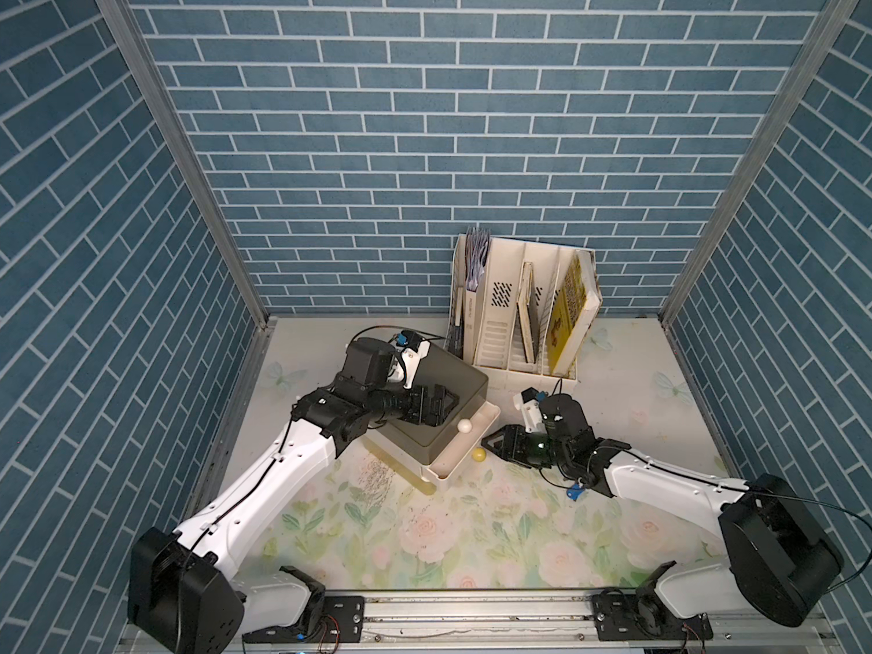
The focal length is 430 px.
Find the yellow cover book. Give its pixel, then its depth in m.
(578, 305), 0.921 m
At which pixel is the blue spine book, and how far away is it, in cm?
(463, 335), 94.6 cm
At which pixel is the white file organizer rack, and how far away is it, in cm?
(517, 309), 99.7 cm
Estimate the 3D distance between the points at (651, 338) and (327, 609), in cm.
104.0
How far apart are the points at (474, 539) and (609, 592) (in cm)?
25.8
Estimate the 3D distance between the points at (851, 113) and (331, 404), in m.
0.952
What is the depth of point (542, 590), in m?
0.799
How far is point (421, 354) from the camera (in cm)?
70.9
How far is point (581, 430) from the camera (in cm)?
68.9
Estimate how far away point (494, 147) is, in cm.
89.5
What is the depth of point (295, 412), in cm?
54.3
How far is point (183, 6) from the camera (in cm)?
71.7
